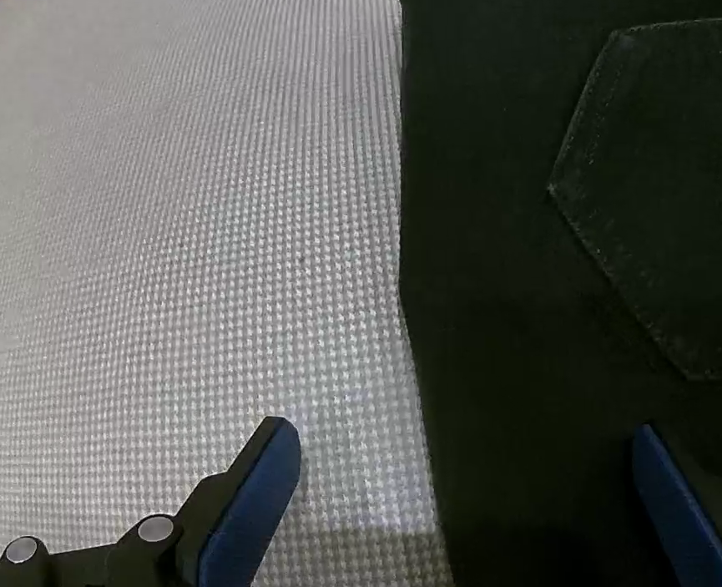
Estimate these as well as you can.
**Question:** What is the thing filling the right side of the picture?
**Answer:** A dark garment, likely pants

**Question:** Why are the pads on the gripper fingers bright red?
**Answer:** They aren't red; they're blue.

**Question:** Of the point at 557,106 and the point at 547,471, which has the smaller depth?
**Answer:** point at 547,471

**Question:** Depth reading at the point at 457,494? In meters, please.
**Answer:** 0.116

**Question:** What's the range from the camera to the point at 618,333? In meters, please.
**Answer:** 0.116

**Question:** Is the pants at 628,305 farther from the camera than the point at 128,221, or is it the other way around?
**Answer:** point at 128,221

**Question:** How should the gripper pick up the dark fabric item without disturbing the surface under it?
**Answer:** Pinch a fold of the dark cloth gently and lift it straight up, without catching the pale textured fabric beneath.

